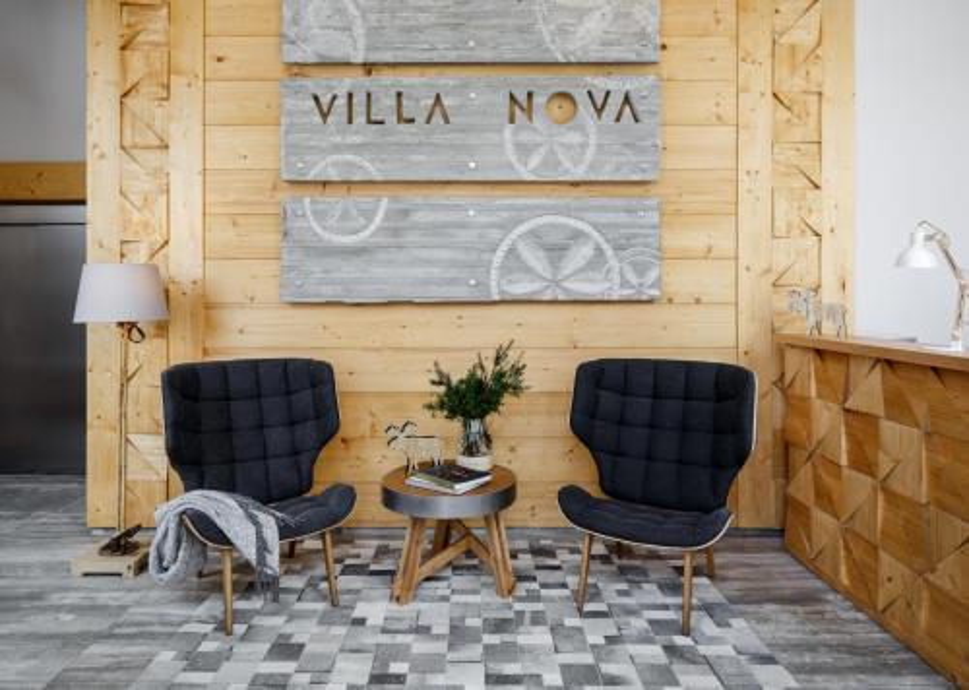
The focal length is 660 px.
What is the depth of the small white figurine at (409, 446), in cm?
280.7
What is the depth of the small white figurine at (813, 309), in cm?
304.3
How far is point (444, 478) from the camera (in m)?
2.633
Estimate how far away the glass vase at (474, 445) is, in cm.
284.0
